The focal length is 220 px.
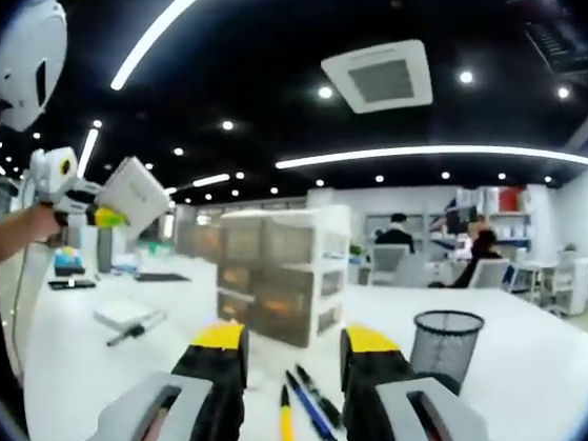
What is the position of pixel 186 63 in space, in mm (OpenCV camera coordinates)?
(-1194, -1742, 1809)

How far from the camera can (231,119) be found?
3057 millimetres

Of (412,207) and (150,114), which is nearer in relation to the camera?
(150,114)

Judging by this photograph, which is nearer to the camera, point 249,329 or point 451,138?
point 249,329

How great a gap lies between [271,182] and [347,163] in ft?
6.72

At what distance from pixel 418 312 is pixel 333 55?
197.5cm

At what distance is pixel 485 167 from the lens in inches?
138.52

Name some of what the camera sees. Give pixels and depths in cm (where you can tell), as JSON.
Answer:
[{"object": "dark pen", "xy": [135, 332], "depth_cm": 26.9}, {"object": "black mesh pen cup", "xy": [446, 344]}]

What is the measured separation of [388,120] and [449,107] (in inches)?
38.01

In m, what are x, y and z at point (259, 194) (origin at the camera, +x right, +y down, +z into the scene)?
(-0.901, -0.682, 5.722)

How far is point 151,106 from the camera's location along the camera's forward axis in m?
2.50

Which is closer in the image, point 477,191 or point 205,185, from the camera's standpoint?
point 477,191

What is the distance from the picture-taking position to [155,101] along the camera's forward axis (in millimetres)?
2398

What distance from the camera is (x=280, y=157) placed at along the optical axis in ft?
14.38

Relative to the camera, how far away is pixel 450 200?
4.40m

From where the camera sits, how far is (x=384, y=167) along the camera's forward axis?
185.69 inches

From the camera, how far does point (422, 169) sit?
4.47 metres

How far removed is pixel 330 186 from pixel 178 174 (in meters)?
4.08
